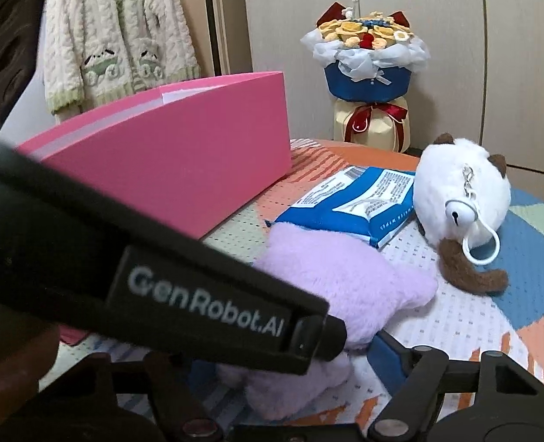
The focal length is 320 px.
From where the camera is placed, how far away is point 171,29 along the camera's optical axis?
981 millimetres

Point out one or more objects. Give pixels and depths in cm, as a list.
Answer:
- flower bouquet (367, 67): 59.2 cm
- plush (334, 276): 13.9 cm

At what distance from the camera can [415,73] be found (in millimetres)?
784

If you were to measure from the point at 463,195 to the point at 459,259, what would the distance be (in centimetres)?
4.0

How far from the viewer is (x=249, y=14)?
35.05 inches

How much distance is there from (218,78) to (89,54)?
78.1 centimetres

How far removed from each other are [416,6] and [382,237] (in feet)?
2.708

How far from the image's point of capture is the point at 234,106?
259 mm

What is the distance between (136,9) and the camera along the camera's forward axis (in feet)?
2.894

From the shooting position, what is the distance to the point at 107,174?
6.92 inches

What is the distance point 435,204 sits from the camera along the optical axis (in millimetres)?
191

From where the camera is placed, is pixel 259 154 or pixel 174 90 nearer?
pixel 259 154

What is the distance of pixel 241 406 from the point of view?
13.1 centimetres

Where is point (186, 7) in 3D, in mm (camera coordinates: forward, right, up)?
(1029, -340, 833)

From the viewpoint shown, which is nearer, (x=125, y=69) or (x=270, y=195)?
(x=270, y=195)

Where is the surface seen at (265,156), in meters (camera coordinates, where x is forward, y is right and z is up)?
(0.313, -0.007, 0.063)

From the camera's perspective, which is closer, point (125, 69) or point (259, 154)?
point (259, 154)

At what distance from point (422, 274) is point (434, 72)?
0.834 m
